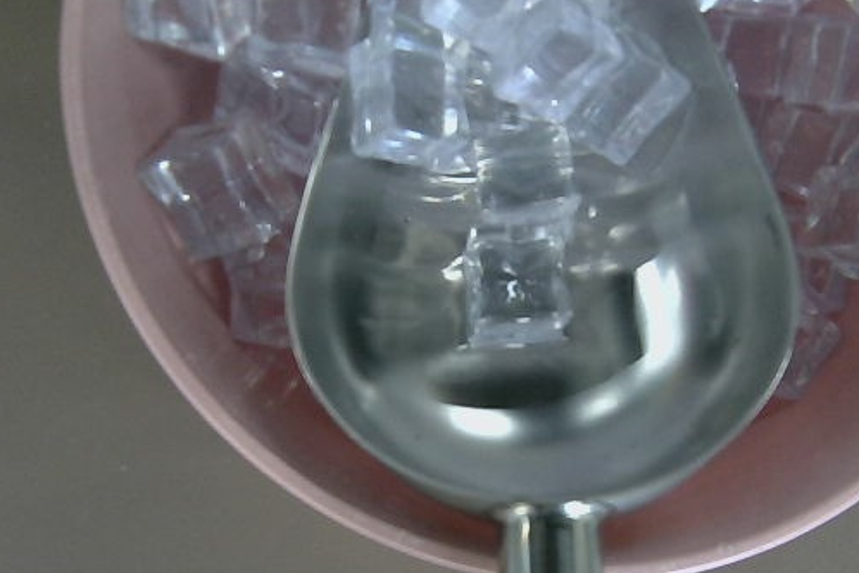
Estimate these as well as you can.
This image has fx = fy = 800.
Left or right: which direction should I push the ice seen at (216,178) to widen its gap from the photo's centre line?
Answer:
Left.
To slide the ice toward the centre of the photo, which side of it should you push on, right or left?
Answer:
Left.
